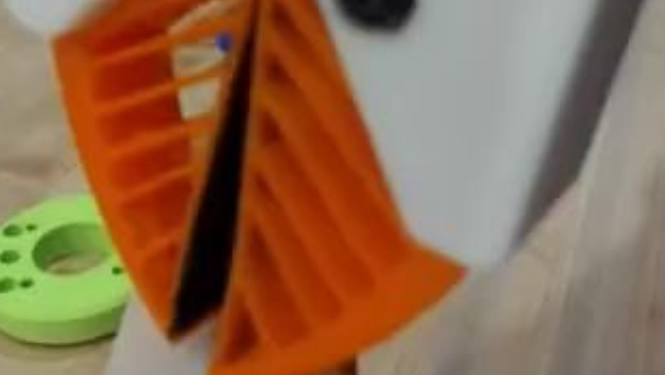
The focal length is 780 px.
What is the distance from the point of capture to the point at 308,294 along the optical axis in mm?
133

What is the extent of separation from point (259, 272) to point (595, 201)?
0.36 meters

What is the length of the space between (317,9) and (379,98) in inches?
0.75

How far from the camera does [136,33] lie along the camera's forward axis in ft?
0.46

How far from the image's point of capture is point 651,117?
0.53m

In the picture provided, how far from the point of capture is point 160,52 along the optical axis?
14.5cm

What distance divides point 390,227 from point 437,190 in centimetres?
1.8

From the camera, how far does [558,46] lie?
0.291ft

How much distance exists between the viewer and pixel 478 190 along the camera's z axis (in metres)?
0.10

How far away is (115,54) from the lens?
0.14 m

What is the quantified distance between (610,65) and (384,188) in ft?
0.12

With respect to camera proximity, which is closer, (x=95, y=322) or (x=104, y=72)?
(x=104, y=72)

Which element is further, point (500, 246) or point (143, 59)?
point (143, 59)

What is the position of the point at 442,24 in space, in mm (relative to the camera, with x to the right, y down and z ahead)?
(14, -20, 95)

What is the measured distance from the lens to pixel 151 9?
13.2 centimetres

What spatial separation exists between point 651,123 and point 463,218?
46.5 centimetres

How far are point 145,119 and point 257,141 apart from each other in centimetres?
3.3

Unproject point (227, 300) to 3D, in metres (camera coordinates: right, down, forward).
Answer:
(-0.019, 0.020, 0.142)

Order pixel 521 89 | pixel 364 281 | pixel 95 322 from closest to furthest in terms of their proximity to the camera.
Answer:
1. pixel 521 89
2. pixel 364 281
3. pixel 95 322

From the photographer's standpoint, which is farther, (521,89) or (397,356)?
(397,356)

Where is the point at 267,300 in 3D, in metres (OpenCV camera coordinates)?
(-0.011, 0.020, 0.139)

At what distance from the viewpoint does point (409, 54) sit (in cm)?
9.9

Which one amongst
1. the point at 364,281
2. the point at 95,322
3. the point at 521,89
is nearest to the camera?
the point at 521,89
